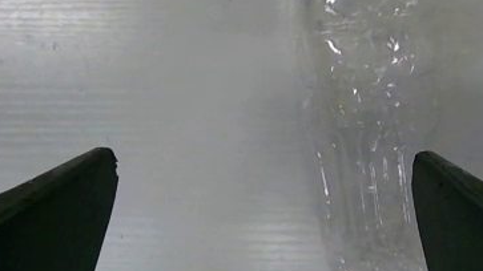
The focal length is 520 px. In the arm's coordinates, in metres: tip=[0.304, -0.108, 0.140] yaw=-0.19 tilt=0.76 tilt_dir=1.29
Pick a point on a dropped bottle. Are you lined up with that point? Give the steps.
Dropped bottle: at (363, 24)
Where the gripper would land, going straight down: (252, 105)
Offset right in the picture ≈ 0.057 m
Offset up in the picture ≈ 0.042 m
Picture right, in the arm's axes = (cos(yaw), sin(yaw)) = (cos(-0.19), sin(-0.19)) = (0.982, -0.189)
Picture up, in the arm's axes = (-sin(yaw), cos(yaw)) = (0.189, 0.982)
Move = offset right × picture right + offset up × picture up = 0.057 × (0.982, -0.189) + 0.042 × (0.189, 0.982) = (0.064, 0.030) m
New position = tip + move = (0.304, -0.108) + (0.064, 0.030) = (0.368, -0.078) m
Distance to move = √(0.064² + 0.030²) = 0.071 m
Lined up (within 0.02 m)? 0.071 ≥ 0.02, so no
